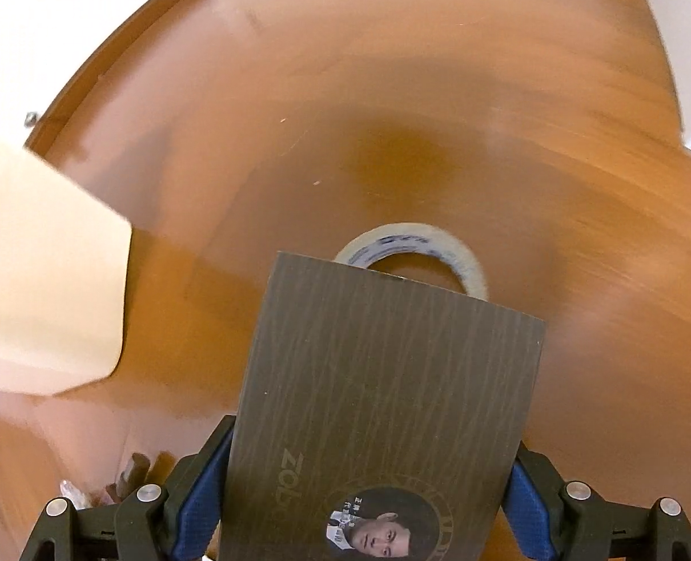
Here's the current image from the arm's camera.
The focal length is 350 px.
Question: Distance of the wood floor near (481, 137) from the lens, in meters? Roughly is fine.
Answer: Around 0.30 meters.

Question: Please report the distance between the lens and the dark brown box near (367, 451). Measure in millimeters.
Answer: Around 86 millimeters.

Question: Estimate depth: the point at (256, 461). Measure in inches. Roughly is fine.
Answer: Around 3 inches.

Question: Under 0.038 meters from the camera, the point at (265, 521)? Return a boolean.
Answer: False

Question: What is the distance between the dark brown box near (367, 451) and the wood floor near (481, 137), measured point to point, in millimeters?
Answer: Around 307 millimeters.

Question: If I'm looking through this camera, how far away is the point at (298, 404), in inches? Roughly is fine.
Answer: Around 4 inches.

